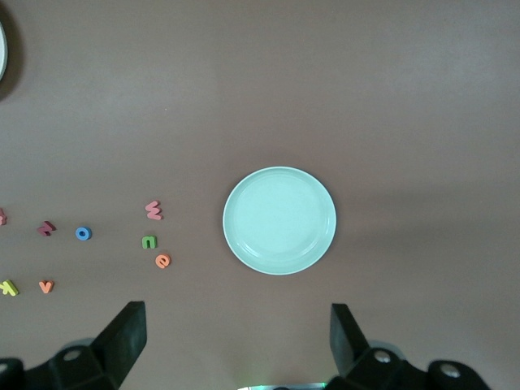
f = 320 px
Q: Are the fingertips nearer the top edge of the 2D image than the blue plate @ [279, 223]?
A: no
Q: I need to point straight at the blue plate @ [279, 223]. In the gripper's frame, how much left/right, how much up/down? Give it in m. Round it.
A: right by 0.05m, then down by 0.04m
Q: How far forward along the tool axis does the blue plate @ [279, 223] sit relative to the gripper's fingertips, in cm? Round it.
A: 41cm
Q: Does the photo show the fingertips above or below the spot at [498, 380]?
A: above
